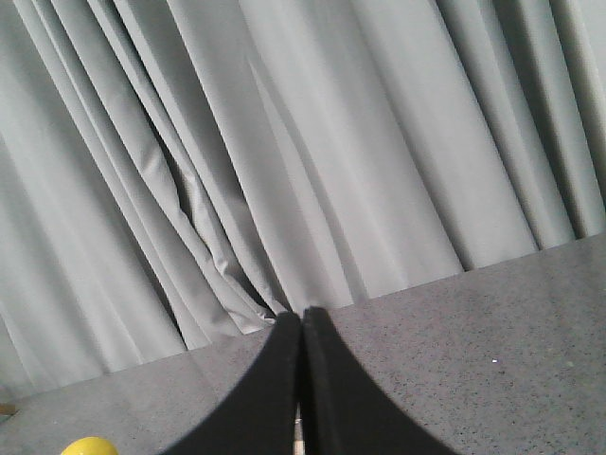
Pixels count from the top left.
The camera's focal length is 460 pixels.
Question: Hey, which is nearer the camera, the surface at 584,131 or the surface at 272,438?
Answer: The surface at 272,438

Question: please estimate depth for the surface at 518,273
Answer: 654 millimeters

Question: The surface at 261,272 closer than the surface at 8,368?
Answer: Yes

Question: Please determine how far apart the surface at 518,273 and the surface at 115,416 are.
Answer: 647 millimeters

